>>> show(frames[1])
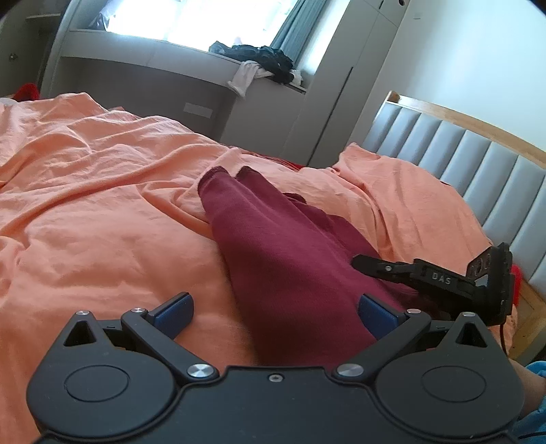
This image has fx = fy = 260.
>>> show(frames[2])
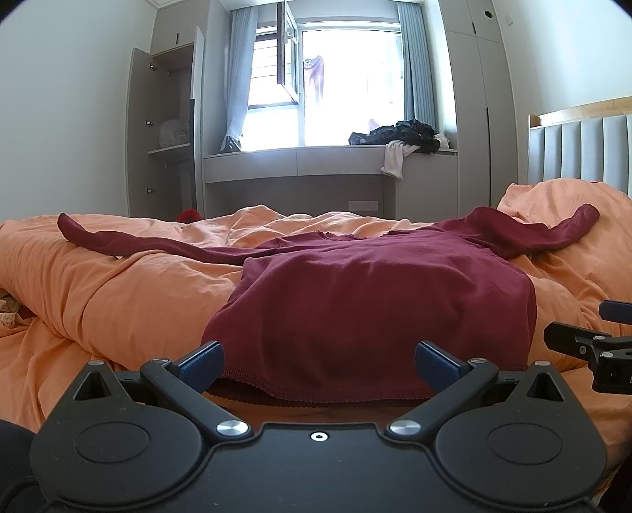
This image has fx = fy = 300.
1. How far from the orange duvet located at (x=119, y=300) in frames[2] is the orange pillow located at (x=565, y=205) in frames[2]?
Straight-line distance, the orange pillow located at (x=565, y=205) in frames[2] to the orange duvet located at (x=119, y=300) in frames[2]: 39.0 inches.
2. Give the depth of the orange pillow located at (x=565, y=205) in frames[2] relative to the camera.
The orange pillow located at (x=565, y=205) in frames[2] has a depth from the camera of 23.5 inches.
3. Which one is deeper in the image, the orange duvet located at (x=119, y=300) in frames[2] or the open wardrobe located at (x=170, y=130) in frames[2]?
Between the open wardrobe located at (x=170, y=130) in frames[2] and the orange duvet located at (x=119, y=300) in frames[2], the object deeper in the scene is the open wardrobe.
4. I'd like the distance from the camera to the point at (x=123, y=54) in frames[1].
The distance between the camera and the point at (x=123, y=54) in frames[1] comes out to 42.5 inches.
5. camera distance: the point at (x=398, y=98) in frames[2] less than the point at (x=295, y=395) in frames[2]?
no
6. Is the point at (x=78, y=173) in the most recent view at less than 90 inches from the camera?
yes
